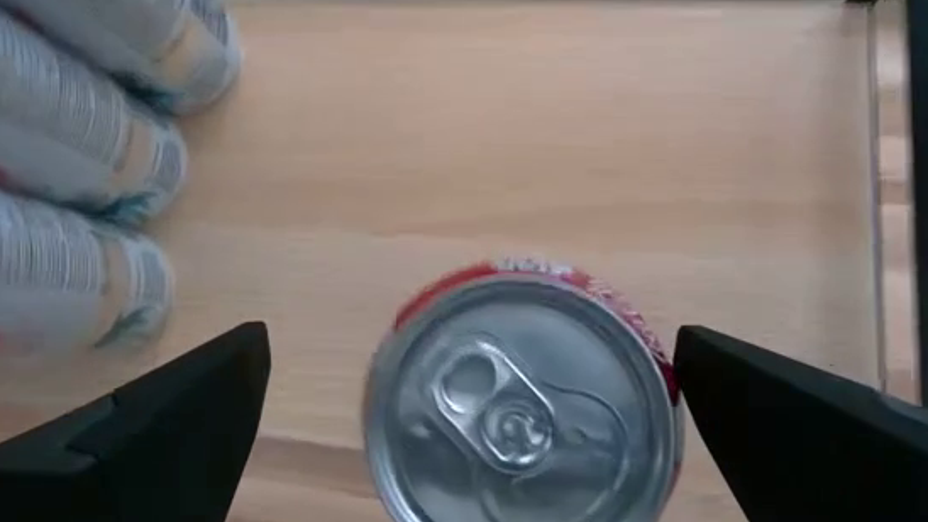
Could you work out how far sideways the hand must move to line up with the white can at (4, 114) (meters)? A rough figure will do.
Left: 0.14 m
find the forward offset of the white can at (4, 114) from the fingertips along the gripper's axis
Measure in meters. A rough figure will do.
0.07 m
